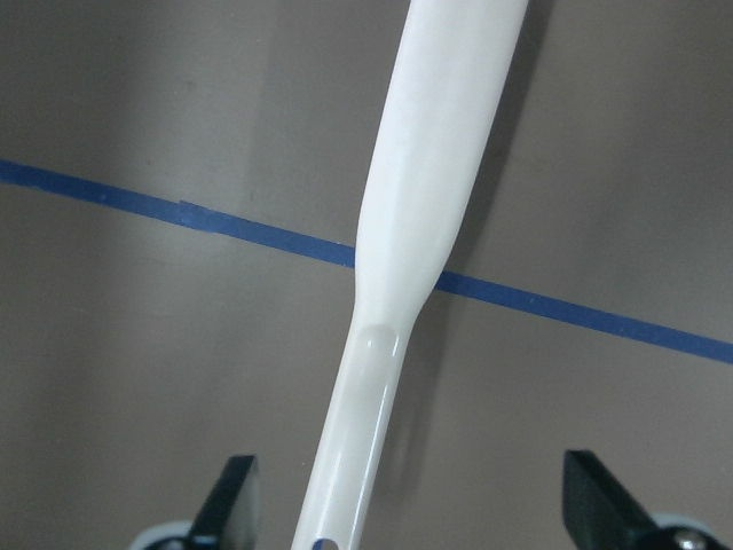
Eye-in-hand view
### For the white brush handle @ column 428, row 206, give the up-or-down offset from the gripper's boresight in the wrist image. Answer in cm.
up 8.0

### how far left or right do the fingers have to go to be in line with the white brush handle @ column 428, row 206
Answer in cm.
right 0.9

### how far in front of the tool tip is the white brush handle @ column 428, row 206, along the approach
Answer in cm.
3.8

